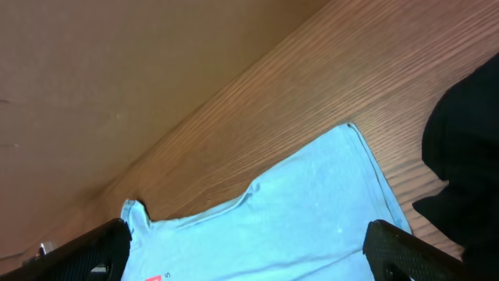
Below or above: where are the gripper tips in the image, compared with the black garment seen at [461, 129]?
In the image, the gripper tips are below the black garment seen at [461, 129].
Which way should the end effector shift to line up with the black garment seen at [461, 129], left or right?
Confirmed: right.
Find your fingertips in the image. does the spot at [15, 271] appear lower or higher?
In the image, the spot at [15, 271] appears lower than the fingertips.
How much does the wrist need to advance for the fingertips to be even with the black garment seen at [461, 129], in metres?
0.177 metres in the pointing direction.
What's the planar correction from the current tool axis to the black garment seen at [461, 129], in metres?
You'd move 0.227 metres right and 0.030 metres down.
